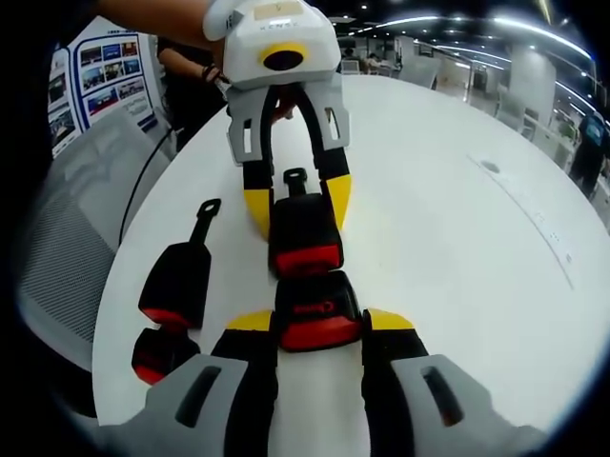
In this photo, of pixel (405, 329) and pixel (337, 180), the one closer to the camera is pixel (405, 329).
In this photo, of pixel (265, 59) and pixel (459, 156), the one closer to the camera is pixel (265, 59).
In this photo, of pixel (309, 191) and pixel (372, 271), the one closer to the camera is pixel (372, 271).
Relative to the camera, pixel (291, 149) sits at a depth of thirty-one centimetres.
The distance of pixel (309, 191) from pixel (337, 180) is about seven centimetres.
